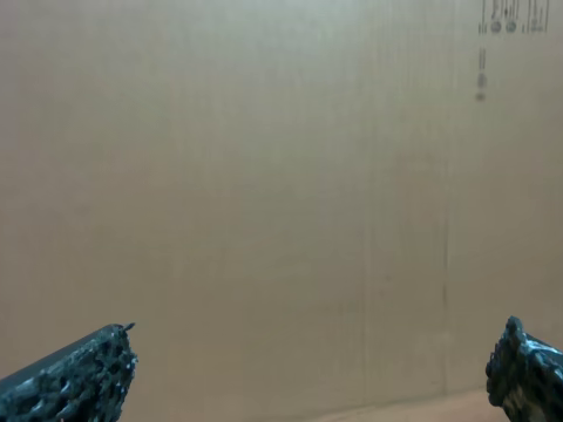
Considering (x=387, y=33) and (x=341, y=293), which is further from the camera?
(x=341, y=293)

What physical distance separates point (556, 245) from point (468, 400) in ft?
1.021

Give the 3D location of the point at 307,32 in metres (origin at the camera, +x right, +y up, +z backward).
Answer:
(0.037, 0.247, -0.523)

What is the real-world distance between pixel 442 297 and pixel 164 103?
52.5 cm

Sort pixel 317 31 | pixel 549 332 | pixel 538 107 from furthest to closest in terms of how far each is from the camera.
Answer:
1. pixel 549 332
2. pixel 538 107
3. pixel 317 31

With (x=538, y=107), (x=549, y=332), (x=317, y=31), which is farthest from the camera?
(x=549, y=332)

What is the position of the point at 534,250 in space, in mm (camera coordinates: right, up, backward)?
(435, -68, -612)

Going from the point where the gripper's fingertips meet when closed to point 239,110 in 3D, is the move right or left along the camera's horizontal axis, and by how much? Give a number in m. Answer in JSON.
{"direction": "left", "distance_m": 0.065}

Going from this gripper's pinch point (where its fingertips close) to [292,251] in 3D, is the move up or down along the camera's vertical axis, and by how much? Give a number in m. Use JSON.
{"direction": "down", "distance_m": 0.028}

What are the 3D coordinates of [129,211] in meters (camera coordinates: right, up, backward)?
(-0.211, -0.001, -0.557)

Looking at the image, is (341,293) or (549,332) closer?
(341,293)

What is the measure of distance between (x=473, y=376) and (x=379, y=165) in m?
0.428

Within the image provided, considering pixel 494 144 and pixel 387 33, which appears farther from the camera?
pixel 494 144

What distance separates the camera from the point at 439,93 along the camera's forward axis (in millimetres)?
550

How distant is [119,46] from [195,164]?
0.177m

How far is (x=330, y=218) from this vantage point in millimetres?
578

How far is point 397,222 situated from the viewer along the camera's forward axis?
23.10 inches

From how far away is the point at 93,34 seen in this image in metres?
0.510

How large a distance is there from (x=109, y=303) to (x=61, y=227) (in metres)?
0.126

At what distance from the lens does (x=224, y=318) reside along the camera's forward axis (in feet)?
1.965

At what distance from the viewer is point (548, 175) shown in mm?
586

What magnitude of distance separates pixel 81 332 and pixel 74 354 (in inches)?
23.12

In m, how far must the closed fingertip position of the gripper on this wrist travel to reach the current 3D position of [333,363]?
0.584

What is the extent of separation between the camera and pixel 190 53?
0.521m

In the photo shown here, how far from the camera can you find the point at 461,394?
0.650 meters

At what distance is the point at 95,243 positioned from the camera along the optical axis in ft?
1.845

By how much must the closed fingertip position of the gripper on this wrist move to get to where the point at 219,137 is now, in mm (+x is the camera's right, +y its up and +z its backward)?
(-93, 136, -450)
